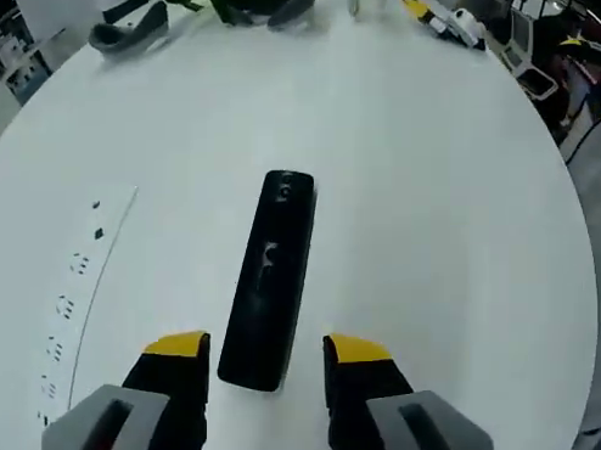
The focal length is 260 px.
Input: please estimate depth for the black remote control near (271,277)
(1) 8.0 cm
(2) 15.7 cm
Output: (2) 15.7 cm
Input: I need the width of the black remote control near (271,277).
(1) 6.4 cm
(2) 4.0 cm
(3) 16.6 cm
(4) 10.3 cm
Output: (2) 4.0 cm
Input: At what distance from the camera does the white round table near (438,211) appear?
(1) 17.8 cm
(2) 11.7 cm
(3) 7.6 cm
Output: (1) 17.8 cm
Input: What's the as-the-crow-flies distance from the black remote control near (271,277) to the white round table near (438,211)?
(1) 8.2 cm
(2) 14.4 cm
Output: (2) 14.4 cm
